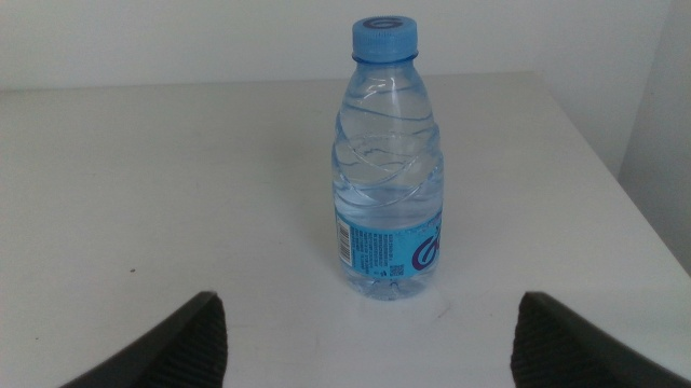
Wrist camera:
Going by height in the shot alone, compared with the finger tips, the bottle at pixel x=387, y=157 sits higher.
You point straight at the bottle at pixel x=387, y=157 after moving 0.6in right and 0.0in up.
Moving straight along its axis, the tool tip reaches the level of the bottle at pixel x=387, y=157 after 5.5in.
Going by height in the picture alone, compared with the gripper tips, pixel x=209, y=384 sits lower.
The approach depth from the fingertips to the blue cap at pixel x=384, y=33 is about 5.3in.
